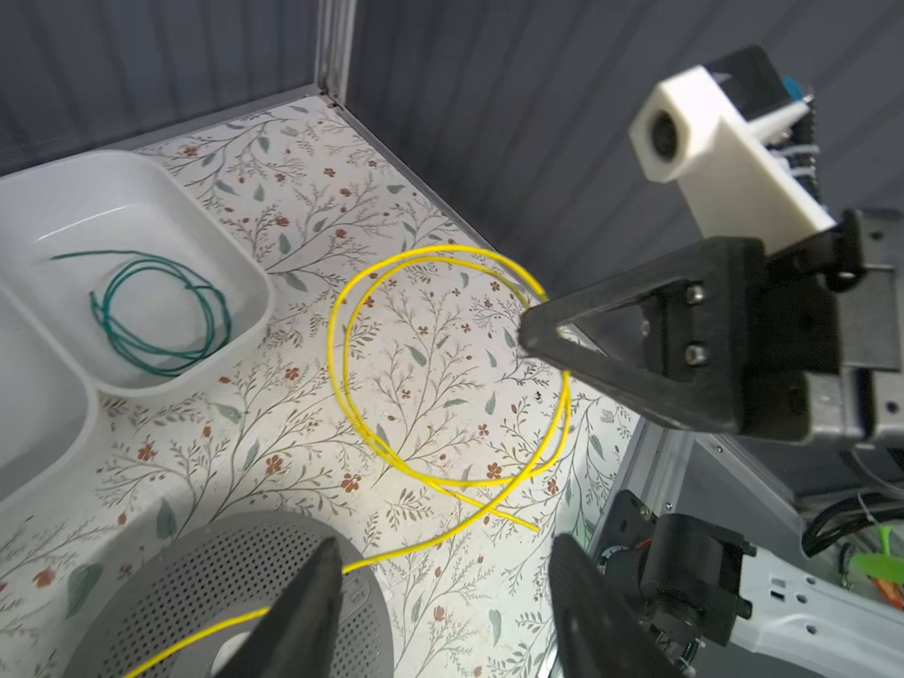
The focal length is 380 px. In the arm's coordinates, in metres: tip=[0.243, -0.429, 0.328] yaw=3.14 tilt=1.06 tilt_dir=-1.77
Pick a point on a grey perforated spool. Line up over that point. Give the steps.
Grey perforated spool: at (225, 570)
Going straight down, the gripper lands at: (332, 589)
Offset right in the image ≈ -0.081 m
Offset up in the image ≈ 0.010 m
Image right, in the arm's axes = (cos(yaw), sin(yaw)) = (cos(3.14), sin(3.14)) = (-1.000, 0.002)
Image up, in the arm's axes = (-sin(yaw), cos(yaw)) = (-0.002, -1.000)
Move = offset right × image right + offset up × image up = -0.081 × (-1.000, 0.002) + 0.010 × (-0.002, -1.000) = (0.081, -0.010) m
Target = tip + move = (0.243, -0.429) + (0.081, -0.010) = (0.324, -0.439) m
Length of the move = √(0.081² + (-0.010)²) = 0.082 m
Lined up before the move (within 0.02 m)? 0.082 ≥ 0.02, so no
